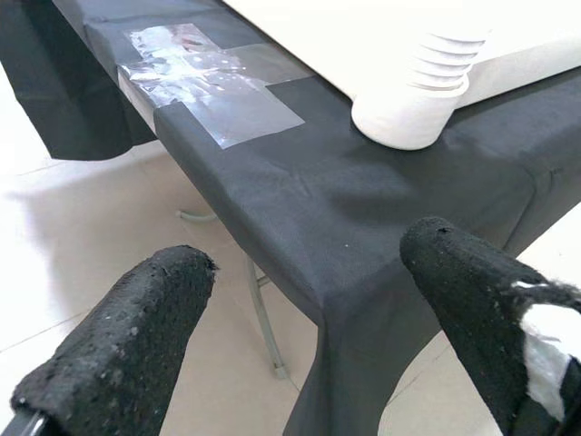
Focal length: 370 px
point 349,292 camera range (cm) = 14.3
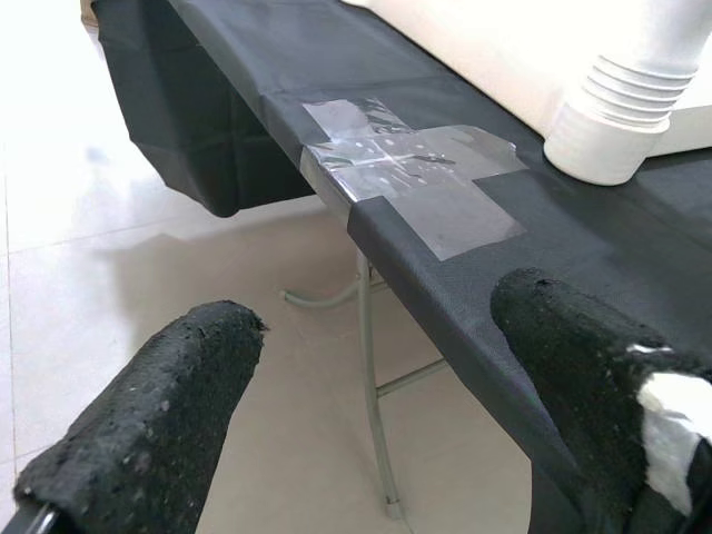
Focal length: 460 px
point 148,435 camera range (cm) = 5.9
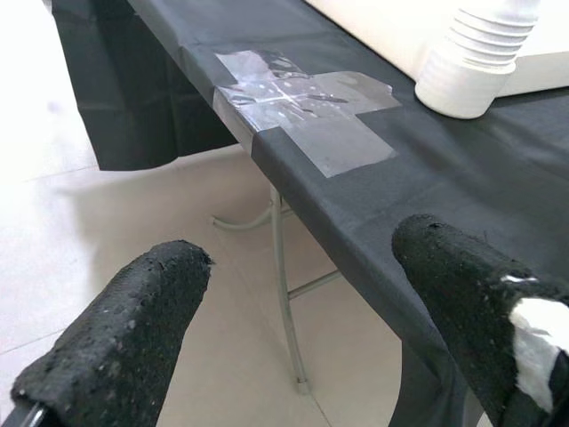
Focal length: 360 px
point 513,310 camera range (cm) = 6.0
